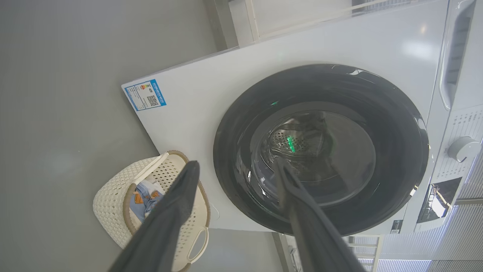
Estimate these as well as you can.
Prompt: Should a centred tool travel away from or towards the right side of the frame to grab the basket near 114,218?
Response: Away from.

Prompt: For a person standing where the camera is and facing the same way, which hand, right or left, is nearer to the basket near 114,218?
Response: Left.

